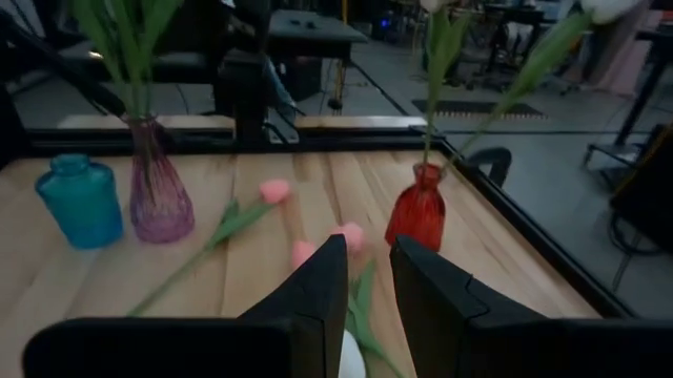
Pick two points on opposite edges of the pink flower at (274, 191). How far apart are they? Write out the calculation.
Actual size ≈ 4.0 cm
Endpoints: (260, 191), (289, 191)
Apparent size = 289 − 260 = 29 px
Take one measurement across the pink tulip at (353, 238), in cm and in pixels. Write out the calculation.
Actual size ≈ 3.5 cm
Endpoints: (342, 226), (362, 248)
Apparent size = √((362 − 342)² + (248 − 226)²) = 30 px
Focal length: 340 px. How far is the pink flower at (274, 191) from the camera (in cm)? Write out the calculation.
Distance from the camera = focal length × actual size / apparent size = 340 × 4.0 / 29 = 46.9 cm
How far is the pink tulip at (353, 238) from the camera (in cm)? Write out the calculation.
Distance from the camera = focal length × actual size / apparent size = 340 × 3.5 / 30 = 39.7 cm
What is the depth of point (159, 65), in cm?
85.1
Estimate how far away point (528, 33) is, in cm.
407.3
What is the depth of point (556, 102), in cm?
404.6
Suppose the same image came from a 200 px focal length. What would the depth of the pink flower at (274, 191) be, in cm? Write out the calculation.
Distance from the camera = focal length × actual size / apparent size = 200 × 4.0 / 29 = 27.6 cm
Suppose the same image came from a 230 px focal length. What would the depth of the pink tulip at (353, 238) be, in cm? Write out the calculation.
Distance from the camera = focal length × actual size / apparent size = 230 × 3.5 / 30 = 26.8 cm
